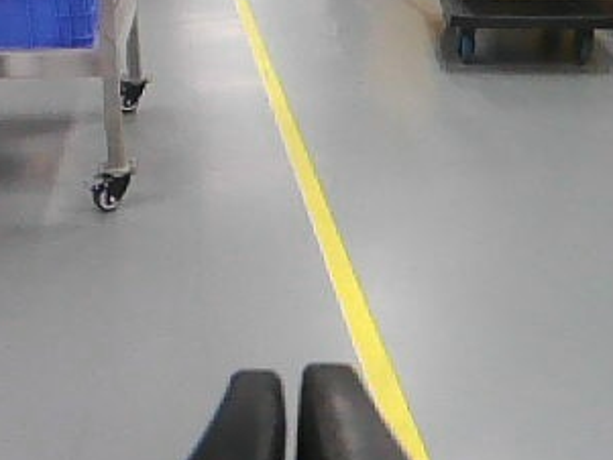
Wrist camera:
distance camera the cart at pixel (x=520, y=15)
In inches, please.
About 139 in.

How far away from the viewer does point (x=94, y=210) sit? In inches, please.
About 97 in.

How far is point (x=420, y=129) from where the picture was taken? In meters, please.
About 3.01 m.

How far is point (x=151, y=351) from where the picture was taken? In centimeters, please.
About 189 cm.

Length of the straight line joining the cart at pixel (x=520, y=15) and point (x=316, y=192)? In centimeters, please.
About 139 cm.

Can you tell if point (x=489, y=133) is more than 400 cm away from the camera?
No.

